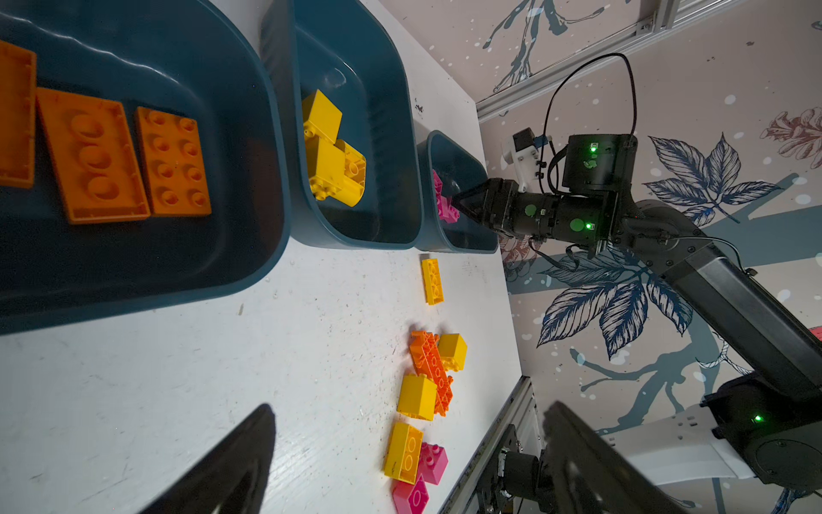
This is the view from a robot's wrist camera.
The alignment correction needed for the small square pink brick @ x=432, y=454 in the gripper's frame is 1.2 in right and 10.9 in down.
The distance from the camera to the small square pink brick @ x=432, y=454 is 13.9 in.
